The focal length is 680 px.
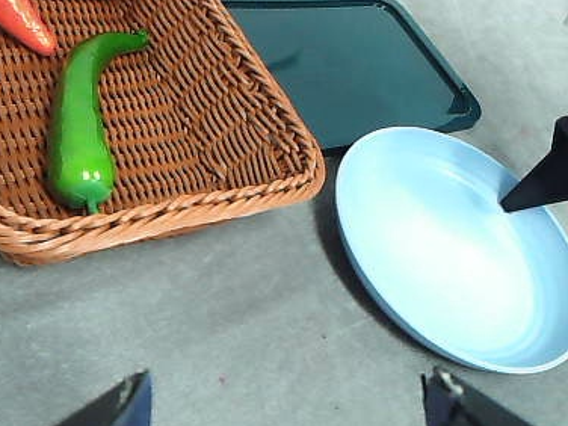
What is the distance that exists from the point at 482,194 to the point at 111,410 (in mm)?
467

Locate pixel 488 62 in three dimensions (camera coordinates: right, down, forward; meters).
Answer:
(0.201, -0.147, 0.683)

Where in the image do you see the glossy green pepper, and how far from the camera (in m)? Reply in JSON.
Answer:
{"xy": [79, 117], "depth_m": 0.358}

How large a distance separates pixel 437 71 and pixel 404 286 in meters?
0.257

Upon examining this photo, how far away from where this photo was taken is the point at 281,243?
0.422m

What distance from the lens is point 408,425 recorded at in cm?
37.9

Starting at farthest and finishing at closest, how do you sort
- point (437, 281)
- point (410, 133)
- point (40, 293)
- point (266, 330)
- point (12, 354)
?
1. point (410, 133)
2. point (437, 281)
3. point (266, 330)
4. point (40, 293)
5. point (12, 354)

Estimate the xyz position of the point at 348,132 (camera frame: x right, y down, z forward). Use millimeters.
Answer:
(48, -60, 515)

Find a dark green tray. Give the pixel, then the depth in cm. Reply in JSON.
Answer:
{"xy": [348, 58], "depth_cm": 57.5}

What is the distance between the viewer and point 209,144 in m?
0.423

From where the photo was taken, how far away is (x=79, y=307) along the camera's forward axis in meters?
0.339

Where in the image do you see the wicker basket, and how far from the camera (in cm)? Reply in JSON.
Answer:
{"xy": [175, 213], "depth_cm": 31.7}

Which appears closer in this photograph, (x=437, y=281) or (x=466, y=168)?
(x=437, y=281)

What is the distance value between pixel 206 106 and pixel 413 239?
168 mm

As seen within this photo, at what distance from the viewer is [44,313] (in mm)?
329

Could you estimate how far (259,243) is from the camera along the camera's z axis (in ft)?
1.358

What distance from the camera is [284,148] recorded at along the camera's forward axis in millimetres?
394

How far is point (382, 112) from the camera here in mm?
550

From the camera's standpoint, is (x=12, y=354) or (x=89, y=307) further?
(x=89, y=307)

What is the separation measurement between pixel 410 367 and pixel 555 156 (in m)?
0.192
